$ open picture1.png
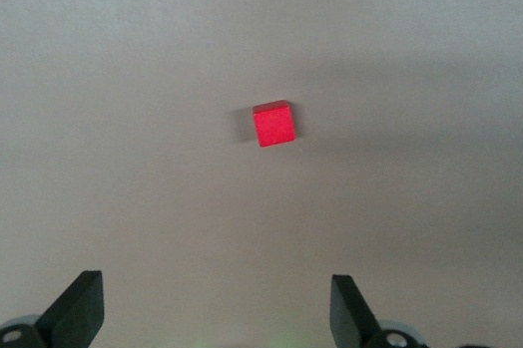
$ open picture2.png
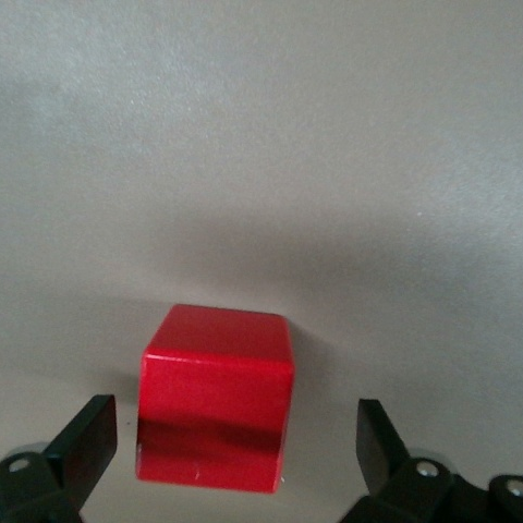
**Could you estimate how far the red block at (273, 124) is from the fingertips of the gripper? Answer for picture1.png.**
37.8 cm

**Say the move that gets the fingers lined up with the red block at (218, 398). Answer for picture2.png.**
left: 0.4 cm; up: 2.5 cm

